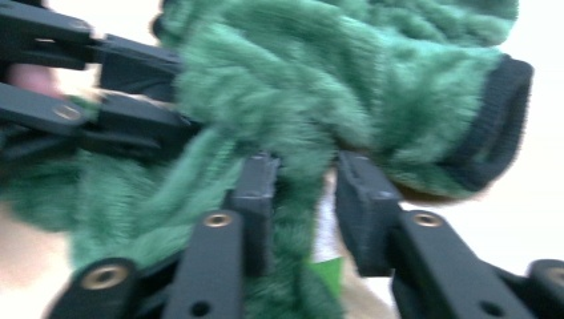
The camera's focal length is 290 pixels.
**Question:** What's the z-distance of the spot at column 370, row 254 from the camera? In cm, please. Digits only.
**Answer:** 7.5

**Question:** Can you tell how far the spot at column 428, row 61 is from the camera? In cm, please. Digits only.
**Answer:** 11.9

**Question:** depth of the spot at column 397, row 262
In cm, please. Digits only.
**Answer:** 6.9

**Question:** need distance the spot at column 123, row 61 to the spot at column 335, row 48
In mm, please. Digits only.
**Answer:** 92

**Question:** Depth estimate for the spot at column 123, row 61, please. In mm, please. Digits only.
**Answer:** 126

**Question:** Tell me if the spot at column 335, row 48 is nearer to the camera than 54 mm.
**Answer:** No.

